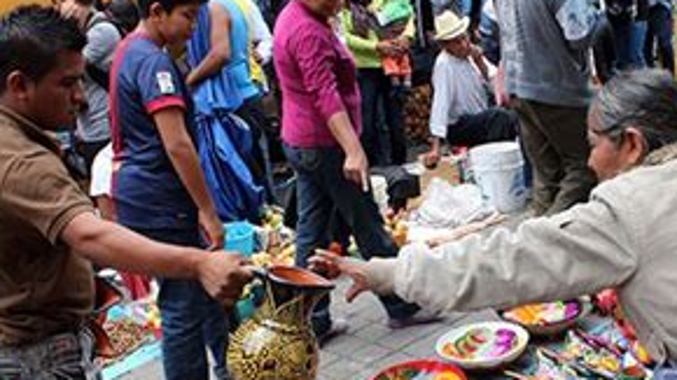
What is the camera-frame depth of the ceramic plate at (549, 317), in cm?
412.5
